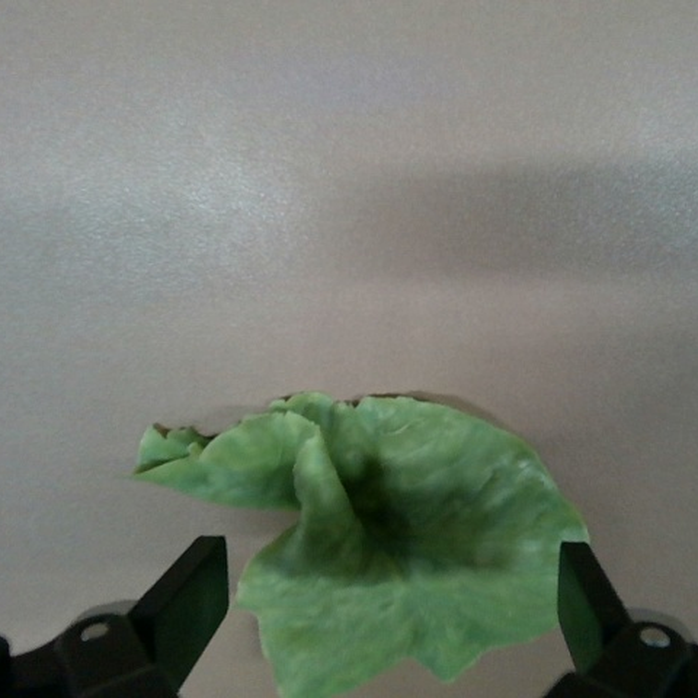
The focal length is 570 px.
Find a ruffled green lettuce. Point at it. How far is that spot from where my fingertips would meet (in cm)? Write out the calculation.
Where the fingertips would meet: at (393, 568), depth ≈ 16.4 cm
Ruffled green lettuce: at (419, 551), depth ≈ 18.0 cm
Ahead = object depth - fingertip depth = 18.0 - 16.4 = 1.6 cm
Right of the fingertips ≈ 0.7 cm
Down from the fingertips ≈ 0.1 cm
Straight-line distance = sqrt(ahead^2 + right^2 + down^2) = sqrt(1.6^2 + 0.7^2 + 0.1^2) = 1.7 cm
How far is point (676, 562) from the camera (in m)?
0.197
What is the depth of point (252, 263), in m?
0.167
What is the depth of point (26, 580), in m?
0.190
